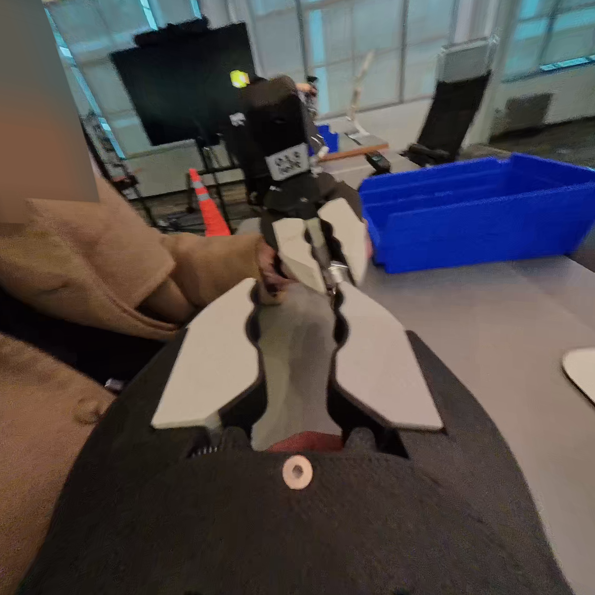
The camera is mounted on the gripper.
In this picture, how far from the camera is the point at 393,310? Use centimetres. Estimated at 33.2 centimetres.
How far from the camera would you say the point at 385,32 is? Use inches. I'd estimate 148.2 inches.
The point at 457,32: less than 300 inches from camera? yes
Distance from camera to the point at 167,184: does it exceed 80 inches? yes
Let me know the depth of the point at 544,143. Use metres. It's roughly 3.500 metres from the lens.
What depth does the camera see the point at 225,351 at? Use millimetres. Maybe 83 millimetres.
